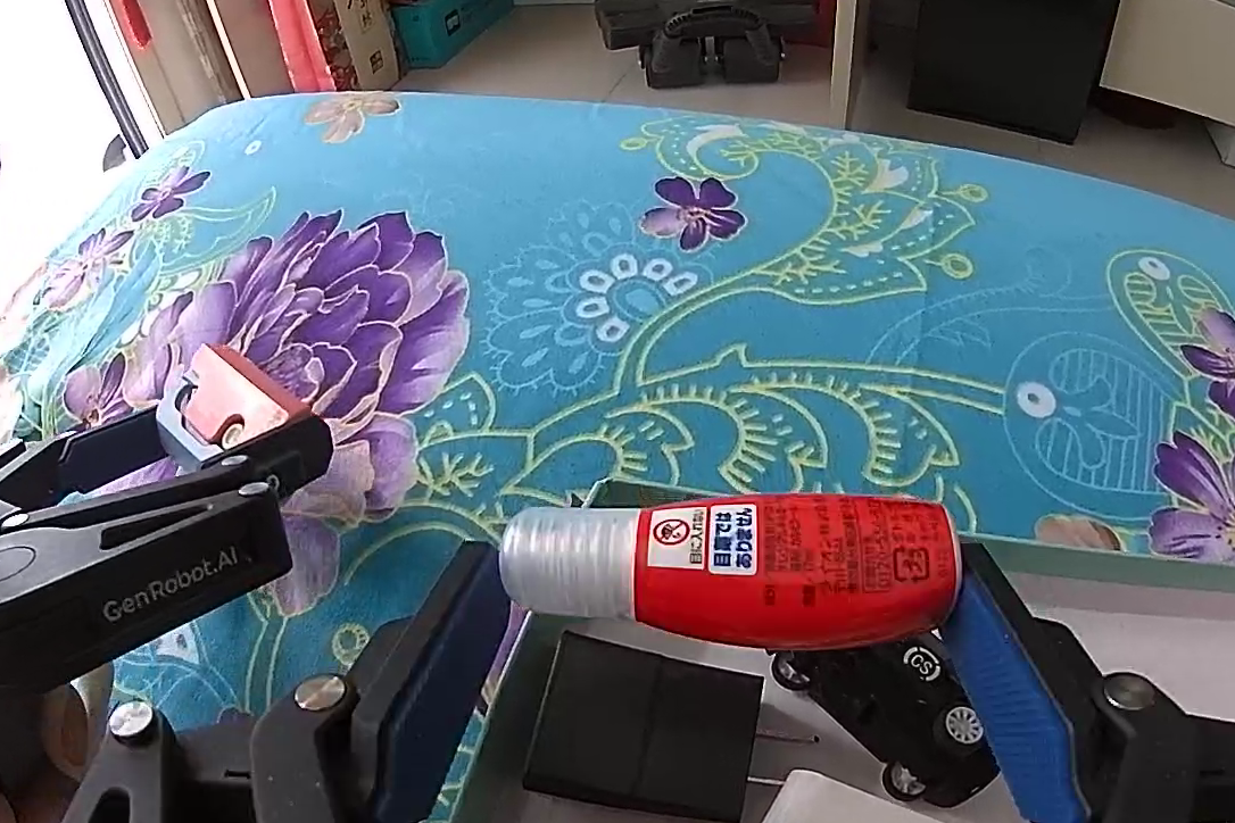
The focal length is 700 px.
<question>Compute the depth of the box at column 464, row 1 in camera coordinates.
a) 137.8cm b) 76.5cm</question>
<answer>a)</answer>
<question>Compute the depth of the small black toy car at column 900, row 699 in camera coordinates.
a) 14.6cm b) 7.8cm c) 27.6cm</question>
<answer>a)</answer>
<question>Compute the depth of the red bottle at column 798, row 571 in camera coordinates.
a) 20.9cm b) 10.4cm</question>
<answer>b)</answer>
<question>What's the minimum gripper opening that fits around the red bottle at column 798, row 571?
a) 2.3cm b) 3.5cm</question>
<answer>a)</answer>
